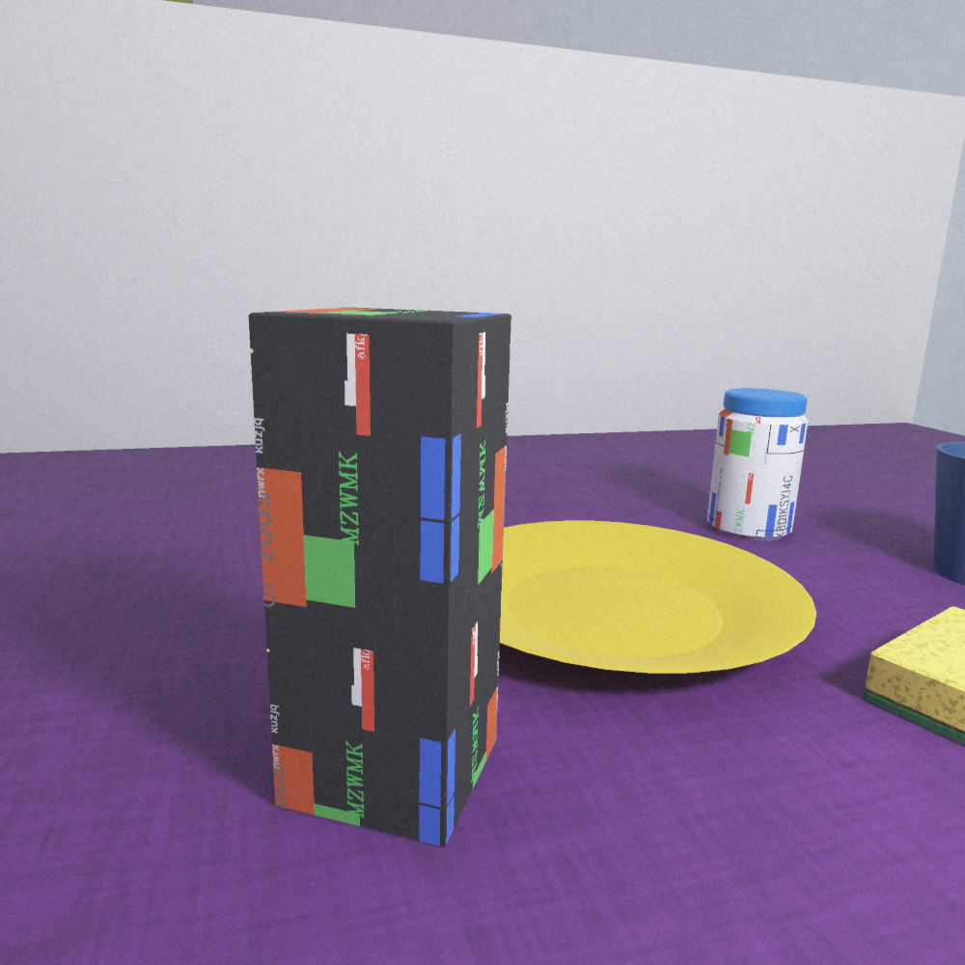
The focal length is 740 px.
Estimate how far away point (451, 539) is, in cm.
24.8
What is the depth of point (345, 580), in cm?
26.2
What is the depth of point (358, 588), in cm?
26.1
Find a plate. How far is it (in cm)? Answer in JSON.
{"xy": [645, 598], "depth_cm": 49.6}
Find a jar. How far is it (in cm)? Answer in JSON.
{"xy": [758, 463], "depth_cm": 60.4}
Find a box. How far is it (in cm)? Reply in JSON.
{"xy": [381, 557], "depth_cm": 25.6}
